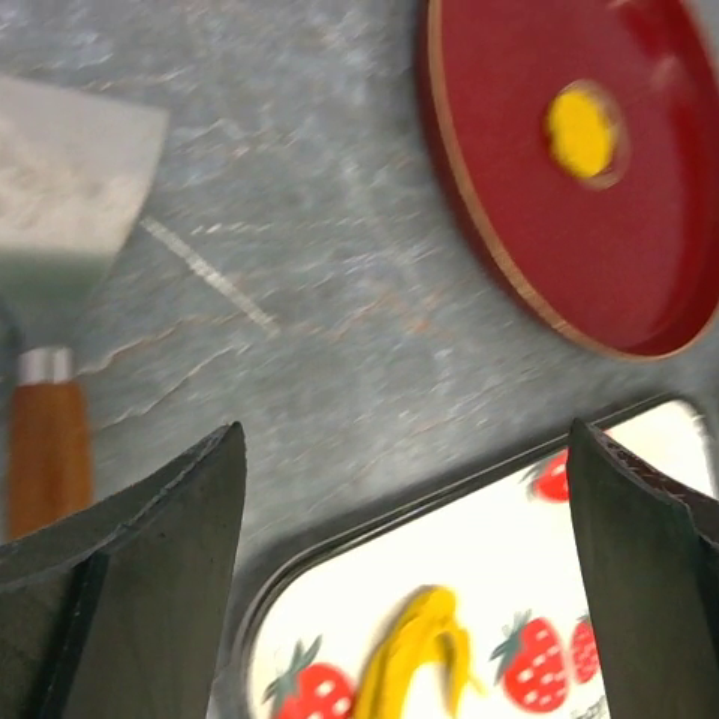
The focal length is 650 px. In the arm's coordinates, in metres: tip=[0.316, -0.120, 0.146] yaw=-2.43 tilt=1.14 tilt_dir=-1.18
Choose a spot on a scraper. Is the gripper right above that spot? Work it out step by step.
Scraper: pixel (27, 181)
Going straight down, the gripper lands at: (219, 453)
Offset right in the picture ≈ -0.075 m
Offset up in the picture ≈ 0.095 m
Picture right, in the arm's axes = (cos(yaw), sin(yaw)) = (cos(-2.43), sin(-2.43)) = (-0.757, -0.653)
Picture up, in the arm's axes = (-sin(yaw), cos(yaw)) = (0.653, -0.757)
Move = offset right × picture right + offset up × picture up = -0.075 × (-0.757, -0.653) + 0.095 × (0.653, -0.757) = (0.119, -0.023) m
New position = tip + move = (0.316, -0.120) + (0.119, -0.023) = (0.435, -0.143) m
Length of the move = √(0.119² + (-0.023)²) = 0.121 m
Lined up (within 0.02 m)? 0.121 ≥ 0.02, so no
